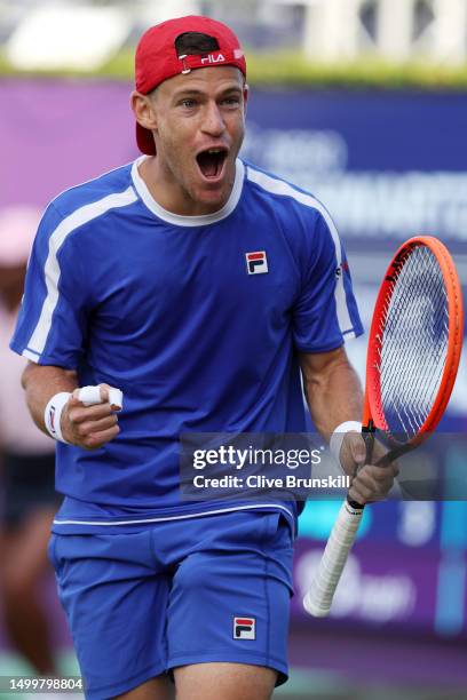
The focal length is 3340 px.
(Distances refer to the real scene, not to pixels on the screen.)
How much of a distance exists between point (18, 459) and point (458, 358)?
845 cm

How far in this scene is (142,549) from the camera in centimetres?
894

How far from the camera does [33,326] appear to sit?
9195 mm

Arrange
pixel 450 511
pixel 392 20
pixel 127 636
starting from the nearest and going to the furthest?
pixel 127 636 < pixel 450 511 < pixel 392 20

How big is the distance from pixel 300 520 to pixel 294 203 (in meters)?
6.61

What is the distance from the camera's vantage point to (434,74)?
15.9 m

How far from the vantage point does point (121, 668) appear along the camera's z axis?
8906 mm

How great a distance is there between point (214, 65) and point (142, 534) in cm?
127

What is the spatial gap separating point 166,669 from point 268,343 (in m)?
0.95

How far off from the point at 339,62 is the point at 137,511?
7.32m

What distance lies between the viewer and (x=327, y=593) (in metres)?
8.91

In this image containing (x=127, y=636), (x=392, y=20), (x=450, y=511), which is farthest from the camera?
(x=392, y=20)

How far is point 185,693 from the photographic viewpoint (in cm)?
852

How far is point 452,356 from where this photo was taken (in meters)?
7.93

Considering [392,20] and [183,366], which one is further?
[392,20]

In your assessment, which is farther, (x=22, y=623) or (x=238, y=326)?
(x=22, y=623)

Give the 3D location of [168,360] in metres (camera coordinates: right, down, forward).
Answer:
(-0.17, 0.03, 9.03)

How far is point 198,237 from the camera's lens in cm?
905

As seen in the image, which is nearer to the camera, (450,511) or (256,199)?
(256,199)

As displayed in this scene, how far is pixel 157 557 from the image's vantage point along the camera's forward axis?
29.3 ft

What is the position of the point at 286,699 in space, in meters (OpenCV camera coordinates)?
(0.26, 1.73, 16.48)

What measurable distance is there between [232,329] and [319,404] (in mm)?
459

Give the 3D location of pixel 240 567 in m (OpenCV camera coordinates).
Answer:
(0.02, 0.57, 8.78)
